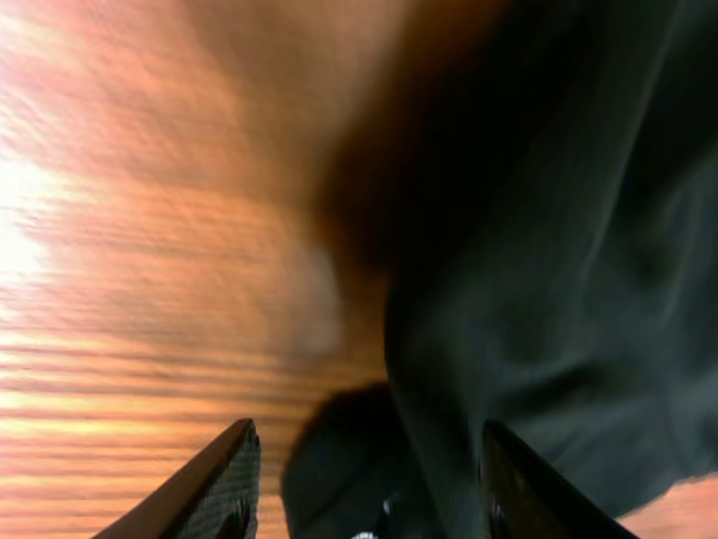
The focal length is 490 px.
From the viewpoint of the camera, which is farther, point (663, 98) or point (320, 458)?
point (320, 458)

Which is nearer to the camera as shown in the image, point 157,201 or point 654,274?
point 157,201

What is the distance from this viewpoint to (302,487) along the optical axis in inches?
4.87

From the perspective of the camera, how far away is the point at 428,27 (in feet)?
0.244

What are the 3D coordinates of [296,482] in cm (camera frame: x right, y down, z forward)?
(-1.6, 5.5, 12.5)

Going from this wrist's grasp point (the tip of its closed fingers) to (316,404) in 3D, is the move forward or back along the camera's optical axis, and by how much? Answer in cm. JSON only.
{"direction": "forward", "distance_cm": 2.5}

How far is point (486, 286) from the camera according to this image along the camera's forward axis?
0.103 m

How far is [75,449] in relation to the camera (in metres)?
0.107

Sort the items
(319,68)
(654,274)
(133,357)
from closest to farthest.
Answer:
(319,68) < (133,357) < (654,274)

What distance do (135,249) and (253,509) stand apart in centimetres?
5.2

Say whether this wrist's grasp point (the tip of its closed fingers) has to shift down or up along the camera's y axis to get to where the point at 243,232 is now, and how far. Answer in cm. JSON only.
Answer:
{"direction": "up", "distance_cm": 4.0}

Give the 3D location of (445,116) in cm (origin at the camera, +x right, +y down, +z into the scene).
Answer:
(1.5, -2.7, 8.4)

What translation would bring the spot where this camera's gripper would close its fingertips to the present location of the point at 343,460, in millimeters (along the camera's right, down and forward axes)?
(-6, 14, 28)

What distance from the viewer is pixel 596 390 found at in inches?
5.71

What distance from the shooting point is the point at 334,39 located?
0.236 feet

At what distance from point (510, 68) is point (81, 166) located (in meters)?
0.070

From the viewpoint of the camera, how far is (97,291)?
86mm

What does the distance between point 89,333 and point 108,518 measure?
6.3 centimetres

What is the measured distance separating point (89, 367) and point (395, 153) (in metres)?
0.072

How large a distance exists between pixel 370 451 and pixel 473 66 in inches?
3.62

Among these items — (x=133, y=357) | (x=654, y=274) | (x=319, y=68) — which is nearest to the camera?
(x=319, y=68)

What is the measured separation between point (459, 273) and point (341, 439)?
2.17 inches

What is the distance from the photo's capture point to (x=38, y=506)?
115 mm

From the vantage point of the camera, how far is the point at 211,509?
0.225 feet

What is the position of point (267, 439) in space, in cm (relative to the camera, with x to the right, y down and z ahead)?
(-2.3, 4.3, 12.3)

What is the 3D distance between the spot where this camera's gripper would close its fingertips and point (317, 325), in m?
0.026
